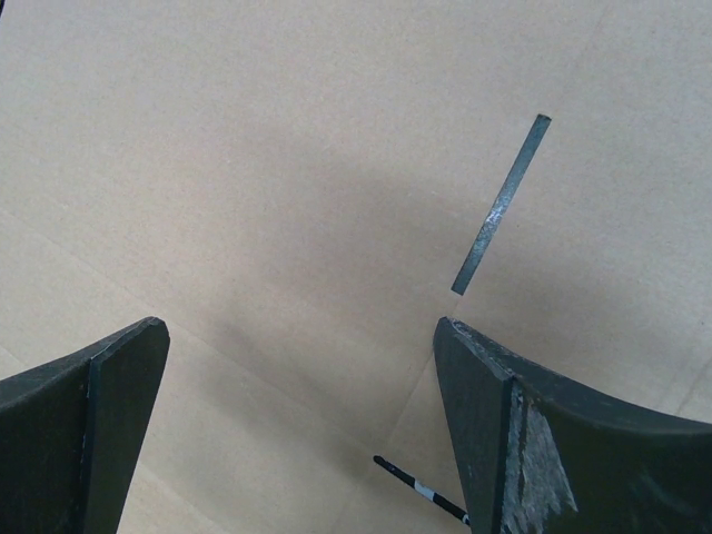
(1) What's the distance between the gripper's fingertips and the cardboard at (228, 164)?
A) 4.1 cm
B) 7.4 cm
Solution: B) 7.4 cm
